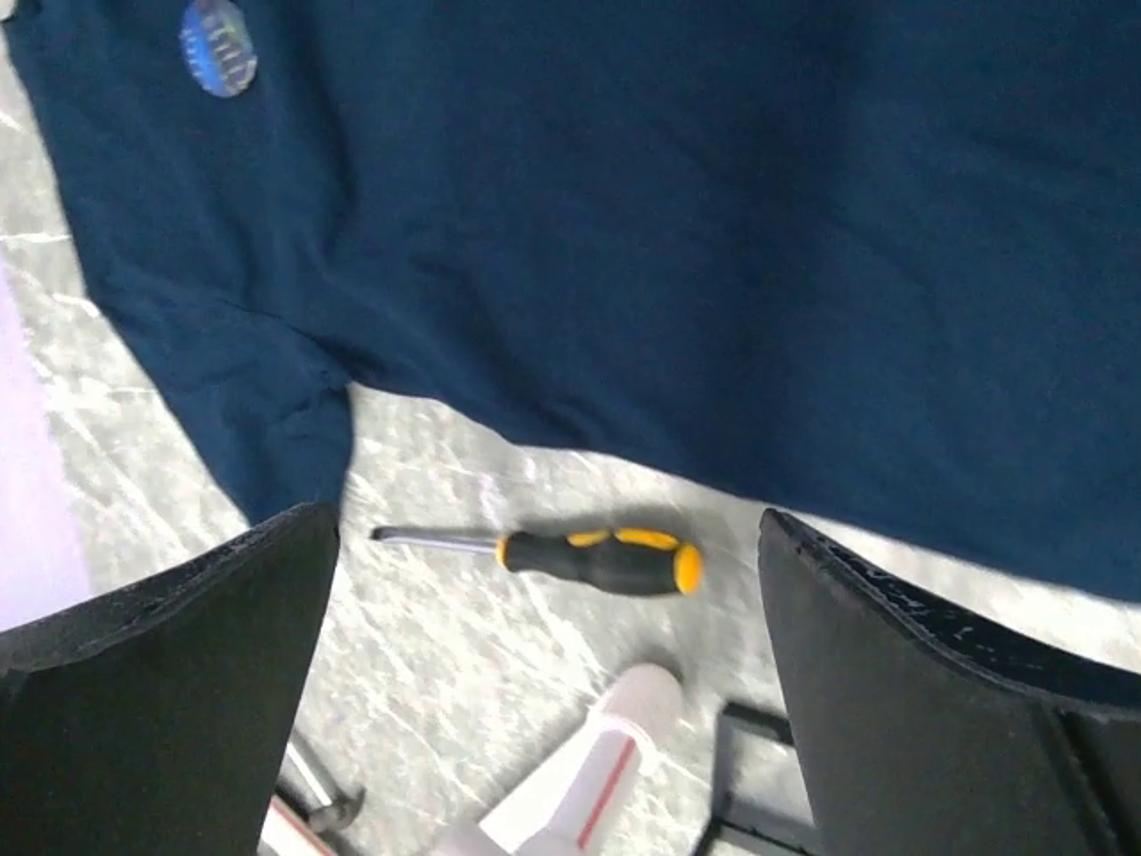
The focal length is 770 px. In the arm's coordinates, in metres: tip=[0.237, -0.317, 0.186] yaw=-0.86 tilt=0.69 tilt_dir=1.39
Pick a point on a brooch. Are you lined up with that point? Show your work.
Brooch: at (218, 45)
Where the gripper would land, going straight down: (766, 339)
Offset right in the picture ≈ -0.268 m
Offset up in the picture ≈ 0.109 m
Picture right, in the arm's axes = (cos(yaw), sin(yaw)) = (cos(-0.86), sin(-0.86)) = (0.652, -0.758)
Picture up, in the arm's axes = (-sin(yaw), cos(yaw)) = (0.758, 0.652)
Move = offset right × picture right + offset up × picture up = -0.268 × (0.652, -0.758) + 0.109 × (0.758, 0.652) = (-0.092, 0.274) m
Goal = tip + move = (0.237, -0.317) + (-0.092, 0.274) = (0.145, -0.043) m
Length of the move = √((-0.092)² + 0.274²) = 0.289 m
Lined up (within 0.02 m)? 0.289 ≥ 0.02, so no
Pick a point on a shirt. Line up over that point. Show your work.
Shirt: at (803, 232)
Where the gripper would land, going straight down: (766, 339)
Offset right in the picture ≈ 0.010 m
Offset up in the picture ≈ 0.039 m
Picture right, in the arm's axes = (cos(yaw), sin(yaw)) = (cos(-0.86), sin(-0.86)) = (0.652, -0.758)
Picture up, in the arm's axes = (-sin(yaw), cos(yaw)) = (0.758, 0.652)
Move = offset right × picture right + offset up × picture up = 0.010 × (0.652, -0.758) + 0.039 × (0.758, 0.652) = (0.036, 0.018) m
Goal = tip + move = (0.237, -0.317) + (0.036, 0.018) = (0.273, -0.299) m
Length of the move = √(0.036² + 0.018²) = 0.040 m
Lined up already (within 0.02 m)? 0.040 ≥ 0.02, so no
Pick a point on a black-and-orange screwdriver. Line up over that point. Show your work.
Black-and-orange screwdriver: at (607, 559)
Where the gripper would land, going straight down: (766, 339)
Offset right in the picture ≈ -0.056 m
Offset up in the picture ≈ -0.101 m
Picture right, in the arm's axes = (cos(yaw), sin(yaw)) = (cos(-0.86), sin(-0.86)) = (0.652, -0.758)
Picture up, in the arm's axes = (-sin(yaw), cos(yaw)) = (0.758, 0.652)
Move = offset right × picture right + offset up × picture up = -0.056 × (0.652, -0.758) + (-0.101) × (0.758, 0.652) = (-0.113, -0.023) m
Goal = tip + move = (0.237, -0.317) + (-0.113, -0.023) = (0.124, -0.340) m
Length of the move = √((-0.113)² + (-0.023)²) = 0.115 m
Lined up already (within 0.02 m)? 0.115 ≥ 0.02, so no
